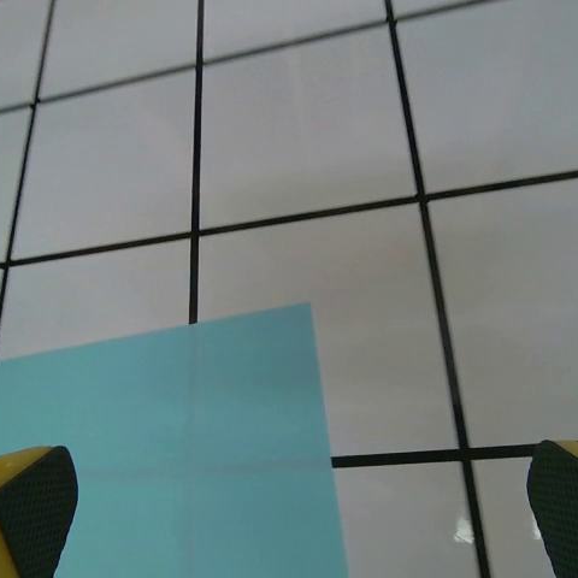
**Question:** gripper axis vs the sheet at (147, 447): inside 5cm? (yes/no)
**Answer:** No.

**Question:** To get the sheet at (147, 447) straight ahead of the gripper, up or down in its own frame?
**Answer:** Down.

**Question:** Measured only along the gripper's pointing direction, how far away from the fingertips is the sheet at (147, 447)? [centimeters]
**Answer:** 7.2cm.

